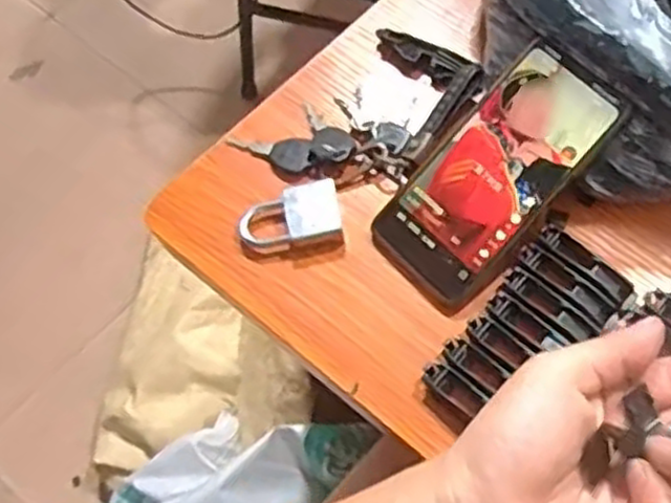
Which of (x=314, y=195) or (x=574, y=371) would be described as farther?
(x=314, y=195)

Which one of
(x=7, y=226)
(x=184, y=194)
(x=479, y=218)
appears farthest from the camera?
(x=7, y=226)

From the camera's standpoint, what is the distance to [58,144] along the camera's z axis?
1.355 metres

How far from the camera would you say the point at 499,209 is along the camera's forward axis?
1.529ft

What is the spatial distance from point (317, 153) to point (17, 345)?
0.928 meters

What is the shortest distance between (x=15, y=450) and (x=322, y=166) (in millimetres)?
784

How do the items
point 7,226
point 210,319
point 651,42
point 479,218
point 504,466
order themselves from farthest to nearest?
point 7,226
point 210,319
point 479,218
point 651,42
point 504,466

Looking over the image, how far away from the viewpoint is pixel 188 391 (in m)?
1.001

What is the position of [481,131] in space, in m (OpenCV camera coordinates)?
(0.090, -0.074, 0.474)

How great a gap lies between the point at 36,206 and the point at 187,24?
0.400 m

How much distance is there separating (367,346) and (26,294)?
0.973m

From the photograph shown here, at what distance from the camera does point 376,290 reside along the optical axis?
0.488 meters

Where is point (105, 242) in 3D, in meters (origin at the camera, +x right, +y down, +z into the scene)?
(-0.352, -0.019, 1.348)

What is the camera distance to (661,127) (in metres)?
0.445

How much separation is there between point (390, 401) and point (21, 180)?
1.032 meters

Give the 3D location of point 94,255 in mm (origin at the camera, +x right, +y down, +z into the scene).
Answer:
(-366, 1, 1347)

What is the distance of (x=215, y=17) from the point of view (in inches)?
56.70

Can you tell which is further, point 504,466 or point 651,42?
point 651,42

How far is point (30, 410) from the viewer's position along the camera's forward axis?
114.4 cm

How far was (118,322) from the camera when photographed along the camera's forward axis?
1.158 metres

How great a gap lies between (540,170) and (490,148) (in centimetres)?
3.4

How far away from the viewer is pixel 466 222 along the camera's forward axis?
0.472m

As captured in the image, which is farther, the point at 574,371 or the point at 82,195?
the point at 82,195
